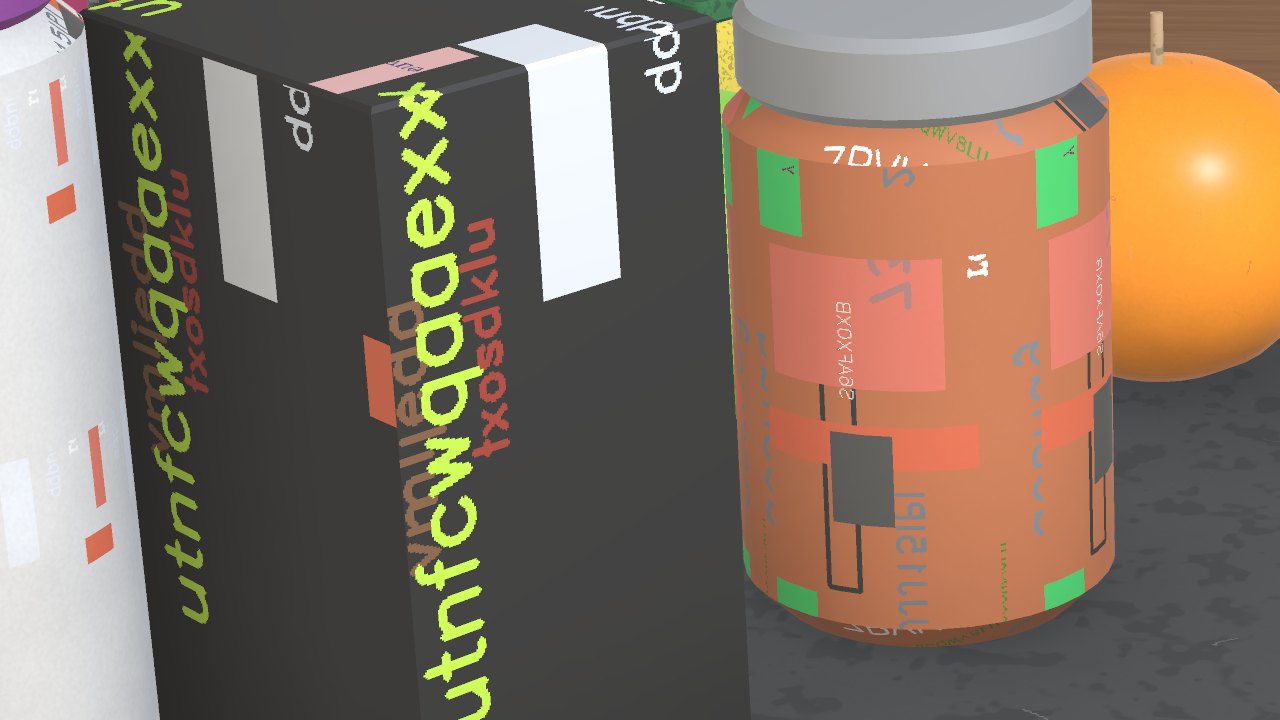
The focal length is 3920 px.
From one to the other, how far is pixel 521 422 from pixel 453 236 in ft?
0.108

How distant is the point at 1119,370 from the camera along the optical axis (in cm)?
76.5

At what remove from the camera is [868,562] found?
0.658 meters

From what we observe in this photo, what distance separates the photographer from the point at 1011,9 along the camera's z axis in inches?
25.25

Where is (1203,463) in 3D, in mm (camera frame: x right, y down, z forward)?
(106, 19, 737)

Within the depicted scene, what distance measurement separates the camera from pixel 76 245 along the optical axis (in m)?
0.587

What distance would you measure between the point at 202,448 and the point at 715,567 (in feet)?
0.269

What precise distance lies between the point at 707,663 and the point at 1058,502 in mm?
79

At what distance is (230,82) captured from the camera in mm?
574

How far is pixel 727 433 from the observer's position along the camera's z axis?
604 millimetres

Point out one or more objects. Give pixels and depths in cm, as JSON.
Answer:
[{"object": "jar", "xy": [921, 313], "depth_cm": 64.0}]

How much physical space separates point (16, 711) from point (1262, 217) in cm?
27.2

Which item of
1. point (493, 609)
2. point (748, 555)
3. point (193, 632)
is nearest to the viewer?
point (493, 609)

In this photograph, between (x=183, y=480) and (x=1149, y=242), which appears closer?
(x=183, y=480)

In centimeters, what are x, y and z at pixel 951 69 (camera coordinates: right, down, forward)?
(5.0, -4.7, 62.8)

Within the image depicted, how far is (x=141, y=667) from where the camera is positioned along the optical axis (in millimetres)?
618

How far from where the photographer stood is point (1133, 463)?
29.10 inches

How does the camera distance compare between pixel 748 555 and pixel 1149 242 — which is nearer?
pixel 748 555
